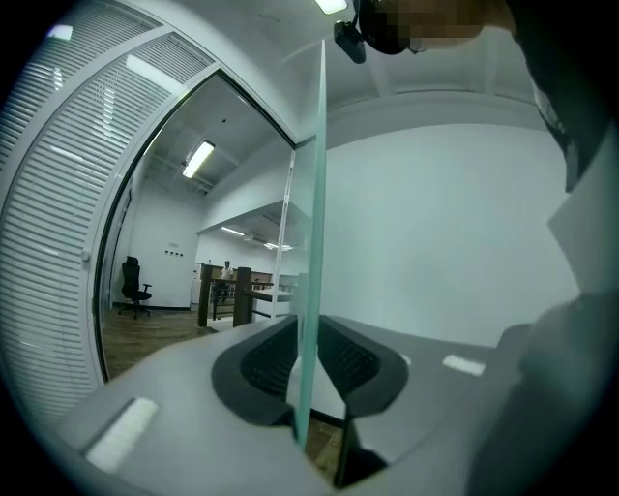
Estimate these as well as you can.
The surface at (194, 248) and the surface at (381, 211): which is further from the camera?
the surface at (194, 248)

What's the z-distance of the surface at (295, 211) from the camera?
approximately 95.0 cm

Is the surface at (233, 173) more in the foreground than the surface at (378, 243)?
no

